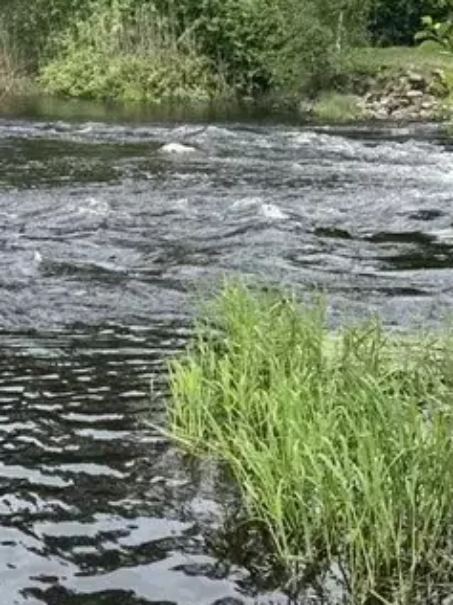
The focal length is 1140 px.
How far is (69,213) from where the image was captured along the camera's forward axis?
12.6m

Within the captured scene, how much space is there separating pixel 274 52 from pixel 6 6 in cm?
1094

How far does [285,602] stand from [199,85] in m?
25.2

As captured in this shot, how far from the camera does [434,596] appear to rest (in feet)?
15.3

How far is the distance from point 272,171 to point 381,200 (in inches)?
97.1

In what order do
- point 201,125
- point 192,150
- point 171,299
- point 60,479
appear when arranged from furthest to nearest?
point 201,125, point 192,150, point 171,299, point 60,479

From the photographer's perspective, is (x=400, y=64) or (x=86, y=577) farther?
(x=400, y=64)

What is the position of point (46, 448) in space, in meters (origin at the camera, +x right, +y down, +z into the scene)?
(-0.96, 0.77, 6.23)

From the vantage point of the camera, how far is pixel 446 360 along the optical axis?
6392 mm

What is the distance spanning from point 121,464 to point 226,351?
3.44ft

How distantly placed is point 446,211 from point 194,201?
2.86m

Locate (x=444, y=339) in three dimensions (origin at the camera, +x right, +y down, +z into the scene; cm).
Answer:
(128, 21, 682)

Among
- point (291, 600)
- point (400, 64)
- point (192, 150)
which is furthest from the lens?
point (400, 64)

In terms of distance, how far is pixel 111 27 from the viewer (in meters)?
29.7

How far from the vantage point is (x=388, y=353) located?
6.53 m

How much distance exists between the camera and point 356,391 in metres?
5.76

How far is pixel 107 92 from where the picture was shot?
28576 mm

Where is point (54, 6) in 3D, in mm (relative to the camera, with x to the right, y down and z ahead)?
(-5061, -8659, 32658)

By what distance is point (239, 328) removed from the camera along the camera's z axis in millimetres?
6586

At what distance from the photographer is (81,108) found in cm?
2574

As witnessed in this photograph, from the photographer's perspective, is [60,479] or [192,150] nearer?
[60,479]

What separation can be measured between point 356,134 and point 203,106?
6674mm
